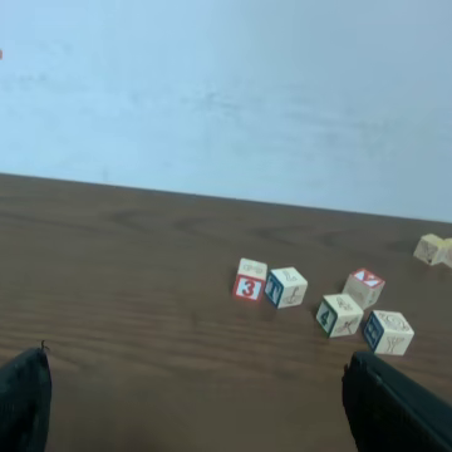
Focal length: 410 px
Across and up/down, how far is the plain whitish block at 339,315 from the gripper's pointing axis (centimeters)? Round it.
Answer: right 13, down 17
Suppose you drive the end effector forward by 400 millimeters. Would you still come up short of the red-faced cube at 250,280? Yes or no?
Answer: No.
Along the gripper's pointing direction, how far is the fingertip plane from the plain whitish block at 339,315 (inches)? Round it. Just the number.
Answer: 9
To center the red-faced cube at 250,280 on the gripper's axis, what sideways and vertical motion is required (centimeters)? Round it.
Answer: right 5, down 16
